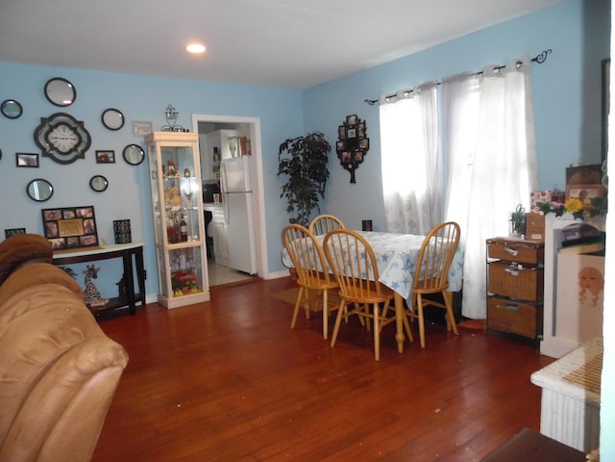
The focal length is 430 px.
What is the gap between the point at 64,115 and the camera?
4.17m

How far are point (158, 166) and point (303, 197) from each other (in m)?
1.78

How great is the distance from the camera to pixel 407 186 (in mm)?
4301

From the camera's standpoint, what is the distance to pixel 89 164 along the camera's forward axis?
4.34 meters

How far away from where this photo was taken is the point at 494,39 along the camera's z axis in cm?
351

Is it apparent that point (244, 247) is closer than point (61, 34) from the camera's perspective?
No

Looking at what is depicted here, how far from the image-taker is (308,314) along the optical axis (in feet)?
12.8

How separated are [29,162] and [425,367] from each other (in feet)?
12.9

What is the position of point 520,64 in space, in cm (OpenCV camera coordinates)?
(164, -129, 329)

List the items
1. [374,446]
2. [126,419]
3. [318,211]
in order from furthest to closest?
[318,211], [126,419], [374,446]

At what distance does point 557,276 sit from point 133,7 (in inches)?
130

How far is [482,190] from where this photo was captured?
136 inches

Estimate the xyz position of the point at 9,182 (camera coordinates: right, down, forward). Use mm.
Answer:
(-2774, -451, 3963)

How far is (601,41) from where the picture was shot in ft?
9.43

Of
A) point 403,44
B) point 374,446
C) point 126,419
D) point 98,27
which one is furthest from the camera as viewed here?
point 403,44

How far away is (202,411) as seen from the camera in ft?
7.73

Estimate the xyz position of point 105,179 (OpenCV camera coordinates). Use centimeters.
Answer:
(-209, -53, 441)

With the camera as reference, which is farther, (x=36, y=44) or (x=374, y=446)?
(x=36, y=44)

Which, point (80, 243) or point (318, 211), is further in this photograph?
point (318, 211)

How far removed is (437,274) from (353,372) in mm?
949

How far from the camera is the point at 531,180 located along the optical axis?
128 inches

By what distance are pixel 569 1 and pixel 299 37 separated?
6.56 ft

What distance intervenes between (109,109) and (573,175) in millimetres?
4226
